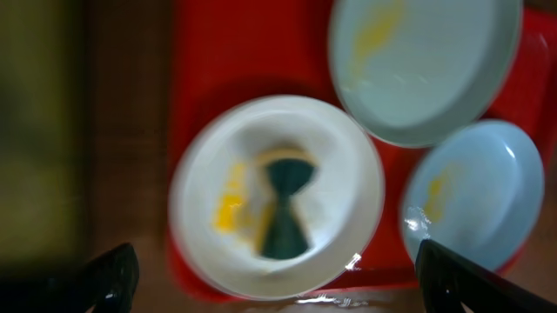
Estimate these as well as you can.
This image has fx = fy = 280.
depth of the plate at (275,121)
0.245 meters.
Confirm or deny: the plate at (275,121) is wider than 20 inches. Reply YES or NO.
NO.
